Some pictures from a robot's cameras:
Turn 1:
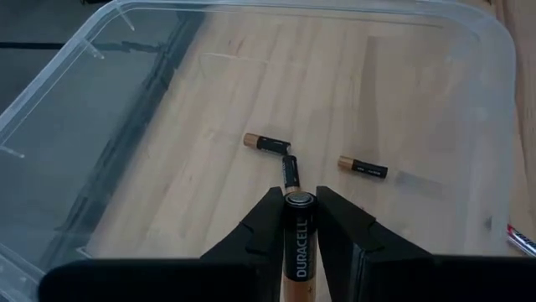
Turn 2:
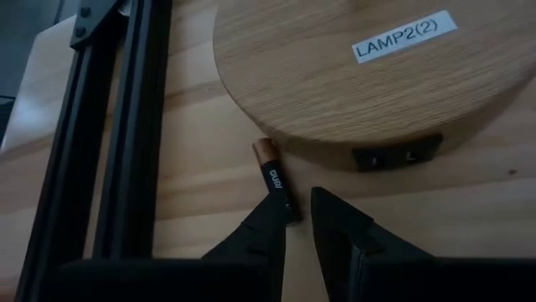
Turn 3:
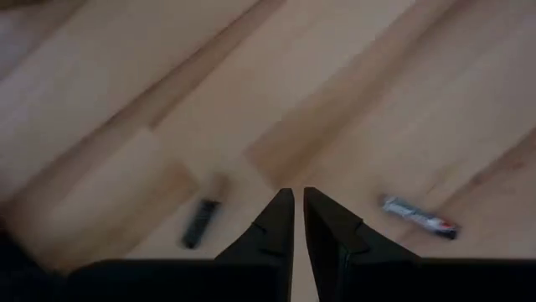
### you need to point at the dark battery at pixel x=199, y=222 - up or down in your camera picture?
down

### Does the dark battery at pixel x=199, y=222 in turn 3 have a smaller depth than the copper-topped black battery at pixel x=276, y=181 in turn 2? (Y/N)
N

